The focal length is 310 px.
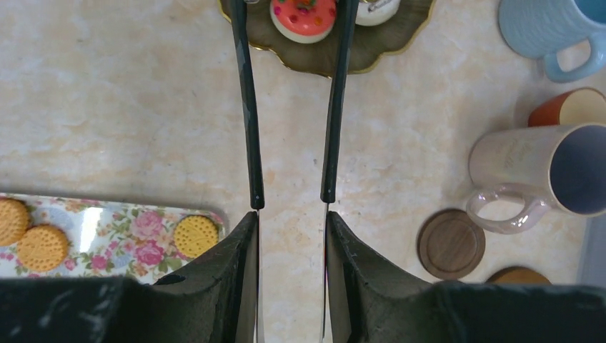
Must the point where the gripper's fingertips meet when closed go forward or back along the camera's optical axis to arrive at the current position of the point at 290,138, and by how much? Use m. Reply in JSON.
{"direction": "forward", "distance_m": 0.211}

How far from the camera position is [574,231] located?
411 millimetres

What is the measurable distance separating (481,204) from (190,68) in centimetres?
37.0

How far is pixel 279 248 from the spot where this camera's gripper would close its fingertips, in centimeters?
23.0

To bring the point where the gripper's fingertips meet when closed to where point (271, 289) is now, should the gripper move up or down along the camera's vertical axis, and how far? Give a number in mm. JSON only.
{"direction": "down", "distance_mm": 119}

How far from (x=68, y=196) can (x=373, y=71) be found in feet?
1.224

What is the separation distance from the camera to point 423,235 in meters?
0.382

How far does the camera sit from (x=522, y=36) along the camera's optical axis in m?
0.355

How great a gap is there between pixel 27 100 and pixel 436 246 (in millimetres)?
494

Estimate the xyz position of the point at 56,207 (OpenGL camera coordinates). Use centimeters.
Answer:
(-27.0, -3.7, -33.4)

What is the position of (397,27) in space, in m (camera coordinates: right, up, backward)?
(0.104, 0.160, -0.337)

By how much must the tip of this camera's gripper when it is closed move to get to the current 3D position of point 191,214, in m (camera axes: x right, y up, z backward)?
(-0.120, -0.025, -0.195)

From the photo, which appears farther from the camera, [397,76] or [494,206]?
[494,206]

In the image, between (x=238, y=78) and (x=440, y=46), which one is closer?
(x=238, y=78)

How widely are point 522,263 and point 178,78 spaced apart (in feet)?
1.601

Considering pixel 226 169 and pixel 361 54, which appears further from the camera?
pixel 226 169

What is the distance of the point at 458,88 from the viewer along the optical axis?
0.378 meters

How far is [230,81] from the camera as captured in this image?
348 millimetres

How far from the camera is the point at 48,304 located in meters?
0.032

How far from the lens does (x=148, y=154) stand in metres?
0.344

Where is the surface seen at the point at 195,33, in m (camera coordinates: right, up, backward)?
(-0.119, 0.155, -0.340)

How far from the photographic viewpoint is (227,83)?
0.348 m

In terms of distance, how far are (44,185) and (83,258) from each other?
90mm

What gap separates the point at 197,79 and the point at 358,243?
30.5 cm

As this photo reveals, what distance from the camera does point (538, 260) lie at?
0.407 metres
